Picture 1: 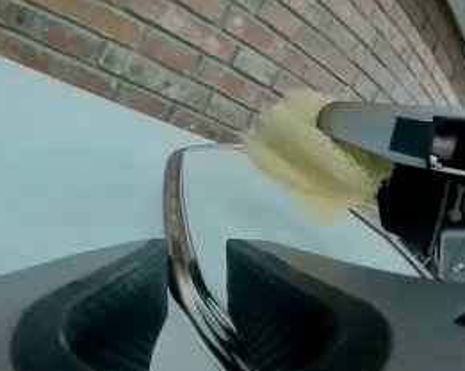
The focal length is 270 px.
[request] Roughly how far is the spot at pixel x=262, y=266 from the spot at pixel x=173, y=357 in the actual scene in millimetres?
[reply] 98
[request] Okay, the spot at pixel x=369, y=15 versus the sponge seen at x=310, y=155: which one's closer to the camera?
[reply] sponge seen at x=310, y=155
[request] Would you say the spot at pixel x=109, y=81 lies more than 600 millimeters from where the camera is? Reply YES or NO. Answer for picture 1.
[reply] NO
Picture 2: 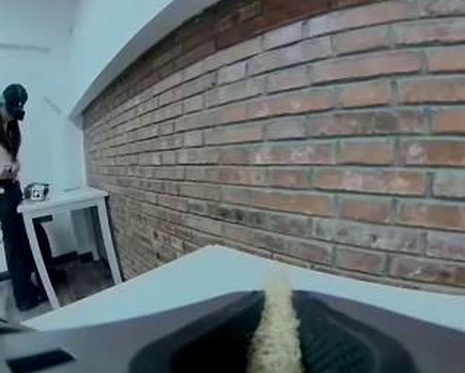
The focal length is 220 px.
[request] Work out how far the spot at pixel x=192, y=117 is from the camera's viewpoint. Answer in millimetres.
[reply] 734
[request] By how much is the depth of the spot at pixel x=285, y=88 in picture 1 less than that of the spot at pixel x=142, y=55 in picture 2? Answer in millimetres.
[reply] 320
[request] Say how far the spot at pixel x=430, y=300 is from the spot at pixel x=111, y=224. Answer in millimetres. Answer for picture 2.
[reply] 1764
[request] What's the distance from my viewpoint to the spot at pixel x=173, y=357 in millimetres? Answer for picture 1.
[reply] 146
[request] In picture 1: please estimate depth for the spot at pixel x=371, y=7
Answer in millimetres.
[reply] 566
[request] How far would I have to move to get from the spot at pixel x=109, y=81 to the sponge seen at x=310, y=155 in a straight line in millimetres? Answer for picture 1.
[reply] 415
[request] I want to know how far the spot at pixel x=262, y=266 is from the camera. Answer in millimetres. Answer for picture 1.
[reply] 92
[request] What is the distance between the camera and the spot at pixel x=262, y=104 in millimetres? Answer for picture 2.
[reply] 531
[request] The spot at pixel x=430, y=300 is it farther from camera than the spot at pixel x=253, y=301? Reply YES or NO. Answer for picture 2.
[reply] YES
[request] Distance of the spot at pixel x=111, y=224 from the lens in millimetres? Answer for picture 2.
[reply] 1553
